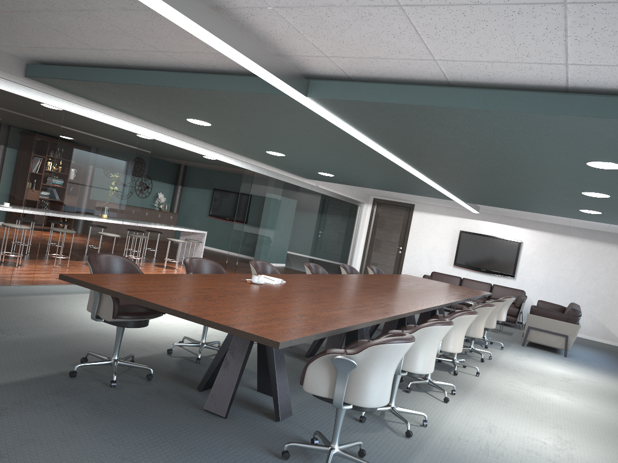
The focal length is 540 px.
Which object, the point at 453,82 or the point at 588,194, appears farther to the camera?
the point at 588,194

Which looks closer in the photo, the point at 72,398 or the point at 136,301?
the point at 136,301

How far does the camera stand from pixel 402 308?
415cm

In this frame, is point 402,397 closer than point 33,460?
No

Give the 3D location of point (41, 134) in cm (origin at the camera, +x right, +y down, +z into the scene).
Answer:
(-258, -93, 516)

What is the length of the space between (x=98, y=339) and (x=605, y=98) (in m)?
3.86

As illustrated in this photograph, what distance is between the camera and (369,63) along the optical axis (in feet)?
10.1

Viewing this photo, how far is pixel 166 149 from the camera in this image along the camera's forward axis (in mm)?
9268

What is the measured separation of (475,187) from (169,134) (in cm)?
379

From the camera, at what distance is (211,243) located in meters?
15.0

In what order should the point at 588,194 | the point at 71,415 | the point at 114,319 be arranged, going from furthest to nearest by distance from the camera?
the point at 588,194, the point at 114,319, the point at 71,415

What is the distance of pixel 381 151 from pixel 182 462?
3370 millimetres

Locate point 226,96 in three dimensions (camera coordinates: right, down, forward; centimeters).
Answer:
(-61, -100, 396)

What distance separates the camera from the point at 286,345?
7.55 feet

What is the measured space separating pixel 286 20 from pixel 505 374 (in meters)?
4.76

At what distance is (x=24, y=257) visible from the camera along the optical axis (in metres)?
5.23

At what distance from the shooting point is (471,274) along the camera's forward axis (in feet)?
38.9

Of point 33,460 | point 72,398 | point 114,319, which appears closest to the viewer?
point 33,460

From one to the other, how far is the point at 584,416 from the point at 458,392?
3.71 feet

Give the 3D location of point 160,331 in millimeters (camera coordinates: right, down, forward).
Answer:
(-1354, 913, 4891)

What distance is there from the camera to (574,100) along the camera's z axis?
2801 mm

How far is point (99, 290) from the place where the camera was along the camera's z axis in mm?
2714

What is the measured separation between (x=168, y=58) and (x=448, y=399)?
11.1 feet
